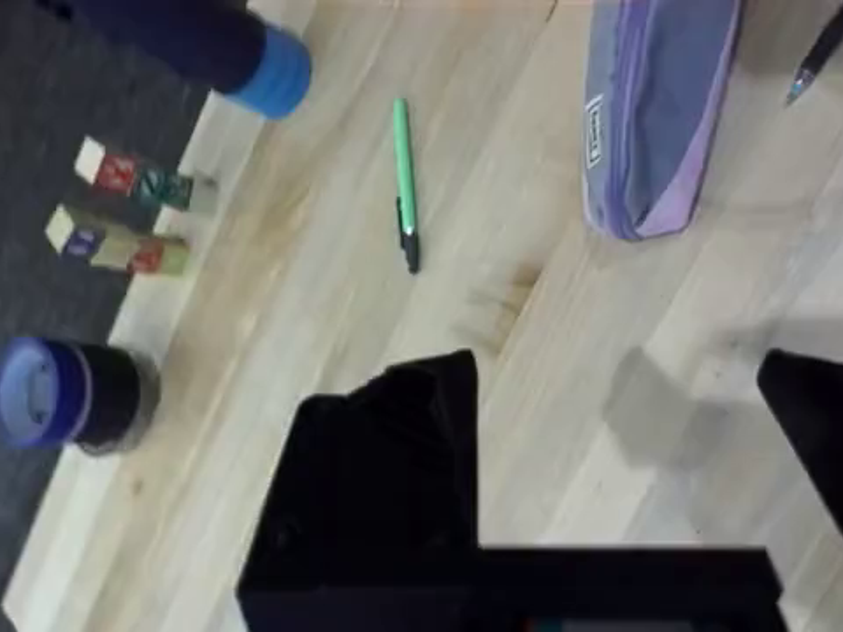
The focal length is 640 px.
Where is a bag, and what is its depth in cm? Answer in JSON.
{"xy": [662, 41], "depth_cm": 35.3}
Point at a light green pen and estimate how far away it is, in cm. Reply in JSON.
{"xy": [404, 174], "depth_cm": 51.5}
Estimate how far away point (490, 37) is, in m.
0.498
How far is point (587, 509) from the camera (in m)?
0.437
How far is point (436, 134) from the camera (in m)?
0.513
